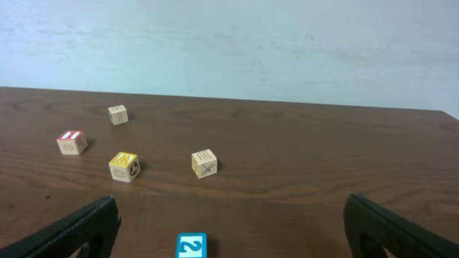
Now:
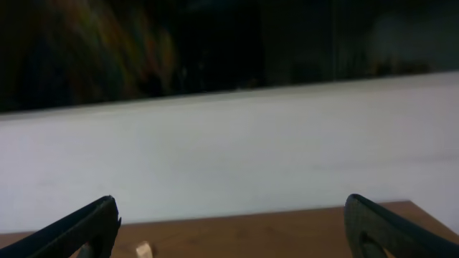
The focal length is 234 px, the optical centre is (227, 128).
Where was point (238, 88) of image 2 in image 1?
out of view
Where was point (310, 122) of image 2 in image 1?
out of view
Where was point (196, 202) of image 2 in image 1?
[188, 80]
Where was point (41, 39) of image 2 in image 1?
out of view
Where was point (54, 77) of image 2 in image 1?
out of view
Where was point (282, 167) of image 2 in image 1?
[302, 48]
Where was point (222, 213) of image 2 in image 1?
[218, 98]
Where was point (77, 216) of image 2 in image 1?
on the gripper
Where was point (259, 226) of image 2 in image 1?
[261, 113]
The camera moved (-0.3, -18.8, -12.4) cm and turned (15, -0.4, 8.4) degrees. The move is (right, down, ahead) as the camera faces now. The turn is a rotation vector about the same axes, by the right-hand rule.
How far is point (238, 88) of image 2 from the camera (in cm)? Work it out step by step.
Match in image 1: out of view, so can't triangulate
Estimated depth ≈ 66.5 cm
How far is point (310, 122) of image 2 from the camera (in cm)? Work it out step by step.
Match in image 1: out of view, so can't triangulate
Estimated depth ≈ 68.8 cm
